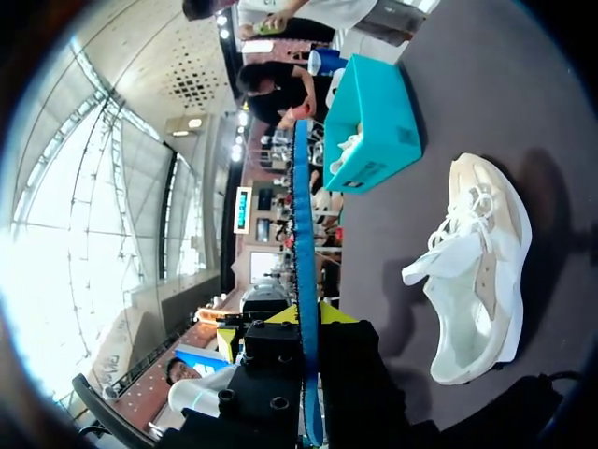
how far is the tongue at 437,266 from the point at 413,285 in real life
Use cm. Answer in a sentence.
The distance is about 28 cm.
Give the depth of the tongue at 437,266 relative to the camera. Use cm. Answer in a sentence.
Its depth is about 13 cm.
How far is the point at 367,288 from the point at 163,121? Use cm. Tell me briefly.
Estimated: 755 cm.
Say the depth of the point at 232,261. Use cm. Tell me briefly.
712 cm, roughly.
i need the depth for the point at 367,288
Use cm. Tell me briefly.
Maybe 60 cm.
